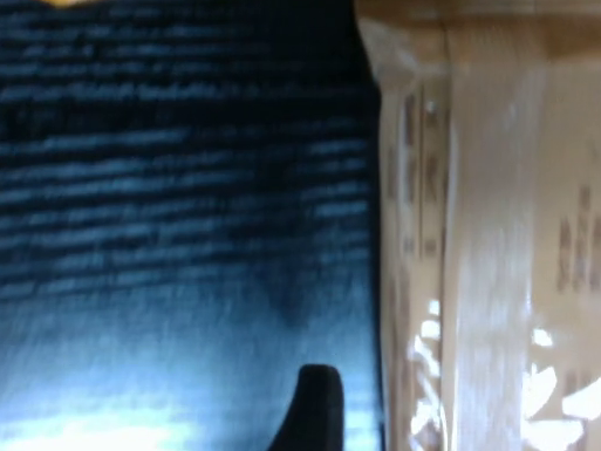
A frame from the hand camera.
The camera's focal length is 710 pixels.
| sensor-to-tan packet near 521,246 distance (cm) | 14 |
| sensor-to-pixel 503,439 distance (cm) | 14 |
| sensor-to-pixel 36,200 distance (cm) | 13 |
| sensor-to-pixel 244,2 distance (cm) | 13 |
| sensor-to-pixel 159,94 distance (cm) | 13 |
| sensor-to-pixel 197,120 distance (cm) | 13 |
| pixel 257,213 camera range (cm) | 13 |
